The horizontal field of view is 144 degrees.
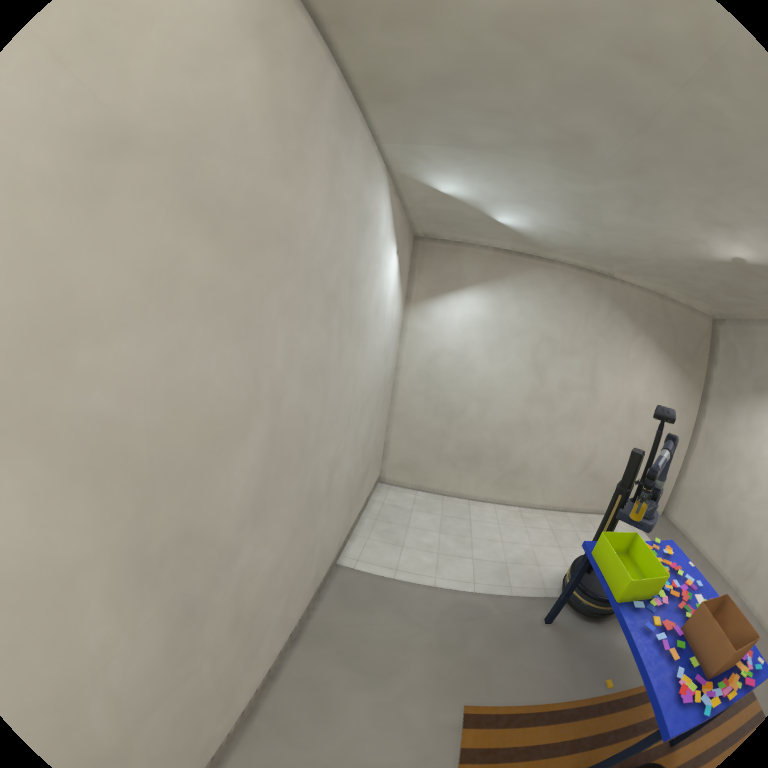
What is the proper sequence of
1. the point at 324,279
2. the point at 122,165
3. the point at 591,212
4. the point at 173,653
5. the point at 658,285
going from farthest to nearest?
the point at 658,285
the point at 591,212
the point at 324,279
the point at 173,653
the point at 122,165

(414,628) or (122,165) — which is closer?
(122,165)

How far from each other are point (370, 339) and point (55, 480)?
1.80 meters

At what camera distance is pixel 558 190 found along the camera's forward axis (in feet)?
4.34

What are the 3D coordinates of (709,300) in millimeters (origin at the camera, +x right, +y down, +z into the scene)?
(3415, -876, 1802)

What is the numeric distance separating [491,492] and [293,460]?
270.2 centimetres

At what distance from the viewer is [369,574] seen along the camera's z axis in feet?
6.30

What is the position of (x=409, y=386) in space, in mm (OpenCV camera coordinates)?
(262, 26, 3137)

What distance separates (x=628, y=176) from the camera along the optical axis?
90.5cm

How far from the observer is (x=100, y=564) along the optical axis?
11.92 inches

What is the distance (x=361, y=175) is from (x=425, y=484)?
3.00 meters

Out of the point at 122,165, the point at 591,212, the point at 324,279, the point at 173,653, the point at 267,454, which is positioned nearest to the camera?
the point at 122,165

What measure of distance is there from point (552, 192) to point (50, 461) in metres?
2.24

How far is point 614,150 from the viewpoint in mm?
780

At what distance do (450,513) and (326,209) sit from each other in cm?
283.8

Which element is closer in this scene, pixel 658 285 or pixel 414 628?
pixel 414 628

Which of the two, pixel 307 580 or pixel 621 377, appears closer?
pixel 307 580

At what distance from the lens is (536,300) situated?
2.73 m

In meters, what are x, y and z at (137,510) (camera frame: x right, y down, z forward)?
(-0.466, 0.239, 0.411)

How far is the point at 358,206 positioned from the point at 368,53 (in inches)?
28.57

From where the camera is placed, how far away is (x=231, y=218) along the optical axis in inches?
21.47

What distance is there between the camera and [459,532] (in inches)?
99.87

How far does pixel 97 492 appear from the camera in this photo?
1.059 ft
